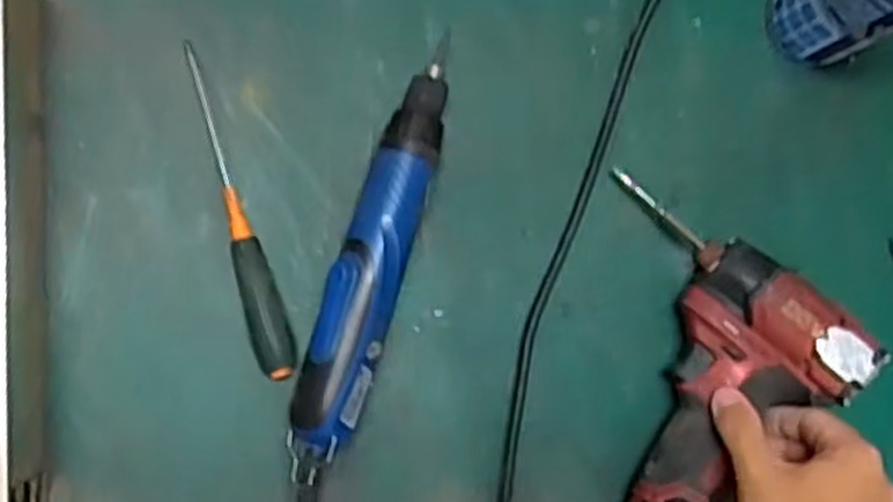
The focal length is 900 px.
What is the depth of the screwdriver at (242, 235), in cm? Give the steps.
Edges: (191, 43), (282, 382)
Real size across the view ≈ 21.3 cm
Size in pixels = √((282 - 191)² + (382 - 43)²) = 351 px
Depth = focal length · real size / size in pixels = 900 · 21.3 / 351 = 54.6 cm
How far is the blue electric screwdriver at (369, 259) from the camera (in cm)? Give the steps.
Edges: (443, 39), (309, 484)
Real size across the view ≈ 28.5 cm
Size in pixels = √((443 - 309)² + (484 - 39)²) = 465 px
Depth = focal length · real size / size in pixels = 900 · 28.5 / 465 = 55.2 cm
